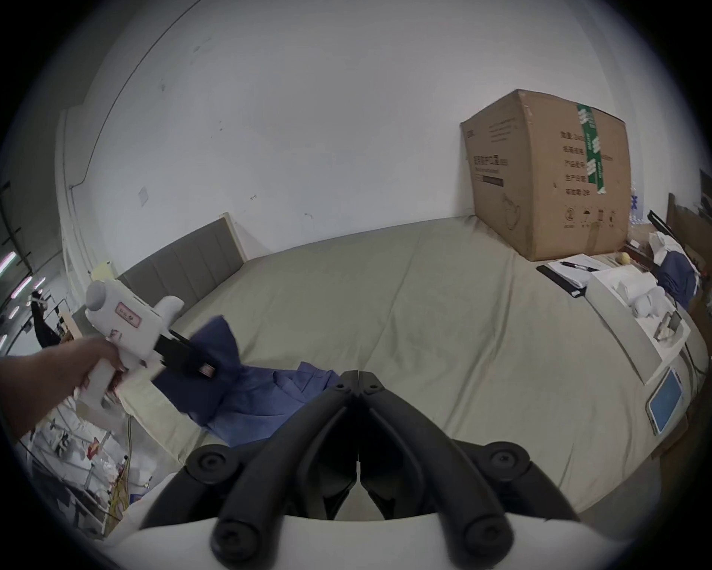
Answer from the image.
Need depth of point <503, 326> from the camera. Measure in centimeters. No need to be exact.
34
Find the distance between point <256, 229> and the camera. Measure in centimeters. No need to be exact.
129
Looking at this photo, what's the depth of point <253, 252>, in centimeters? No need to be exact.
138
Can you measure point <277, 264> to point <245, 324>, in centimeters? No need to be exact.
52
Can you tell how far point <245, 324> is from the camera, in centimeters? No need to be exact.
59
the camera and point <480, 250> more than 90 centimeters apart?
nope
